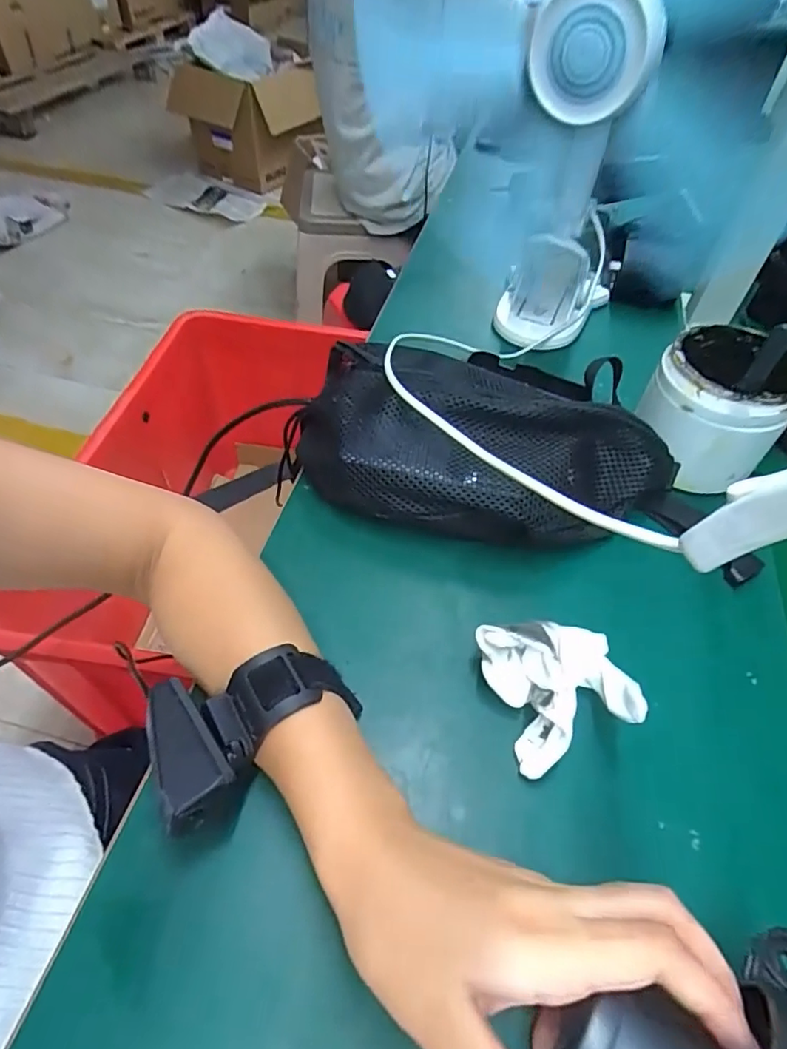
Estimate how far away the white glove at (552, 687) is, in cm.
31.1
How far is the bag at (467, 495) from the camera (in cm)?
39.8
